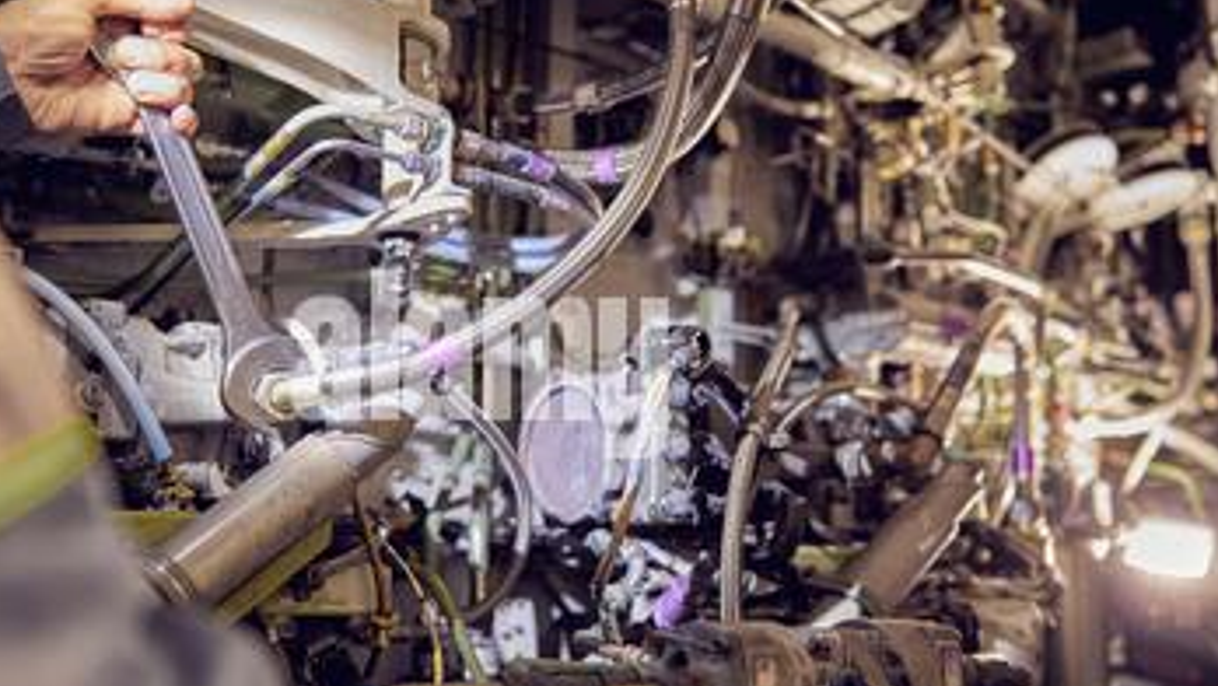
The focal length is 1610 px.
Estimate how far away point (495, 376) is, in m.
1.716
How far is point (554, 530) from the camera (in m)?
1.555
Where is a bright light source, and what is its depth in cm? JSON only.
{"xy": [1170, 547], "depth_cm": 180.1}
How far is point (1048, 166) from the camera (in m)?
2.211
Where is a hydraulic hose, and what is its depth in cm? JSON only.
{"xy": [568, 264], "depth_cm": 117.1}
